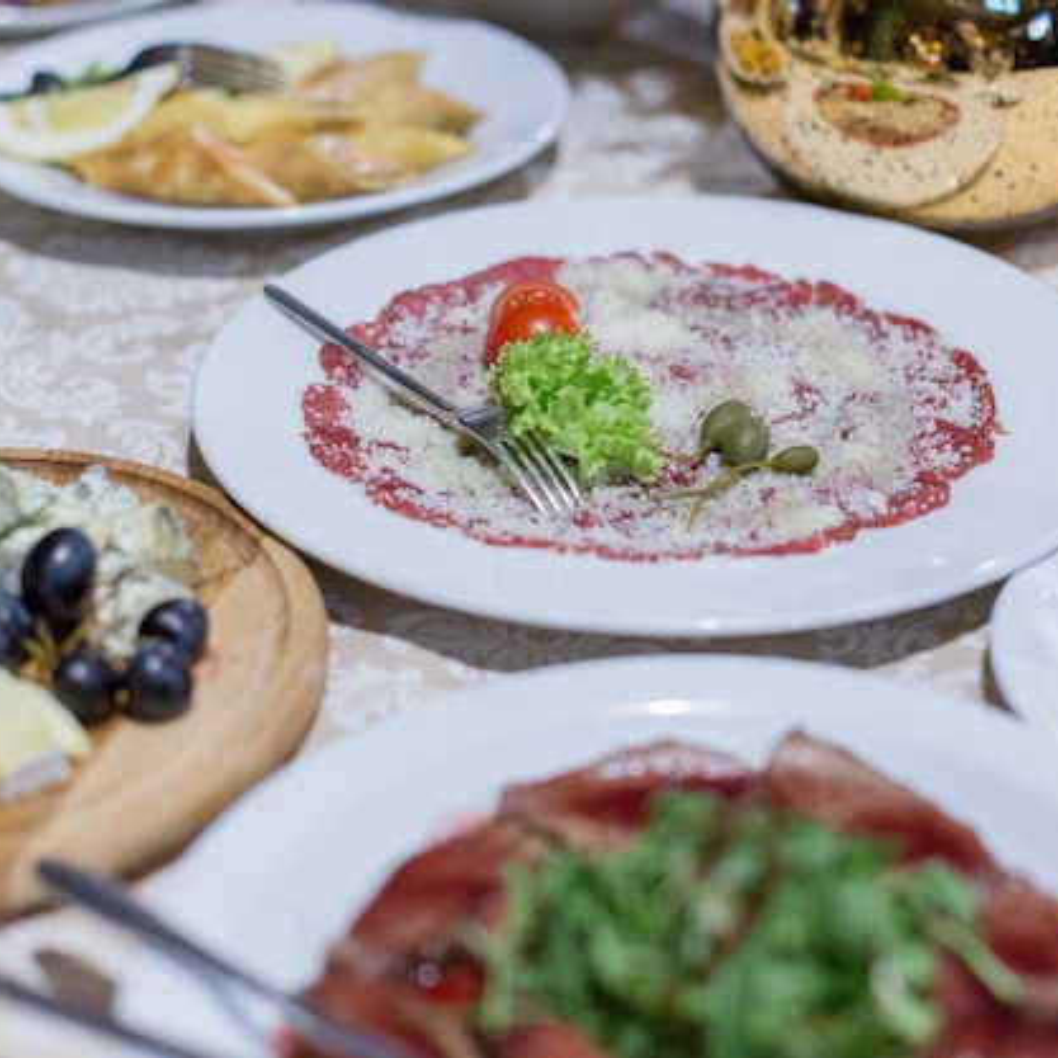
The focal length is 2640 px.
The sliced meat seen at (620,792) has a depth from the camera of 66.0 centimetres.
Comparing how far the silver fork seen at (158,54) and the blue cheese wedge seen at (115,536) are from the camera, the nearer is the blue cheese wedge.
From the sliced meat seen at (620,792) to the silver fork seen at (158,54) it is 57.3 centimetres.
